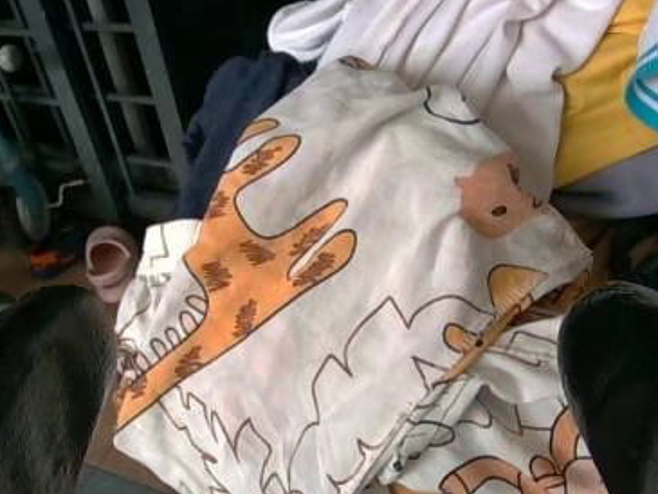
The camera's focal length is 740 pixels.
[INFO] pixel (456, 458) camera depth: 0.299 m
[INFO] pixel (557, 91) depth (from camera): 0.362 m
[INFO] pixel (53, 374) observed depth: 0.080 m
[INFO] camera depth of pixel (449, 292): 0.297 m
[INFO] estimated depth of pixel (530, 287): 0.309 m
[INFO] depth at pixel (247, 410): 0.320 m
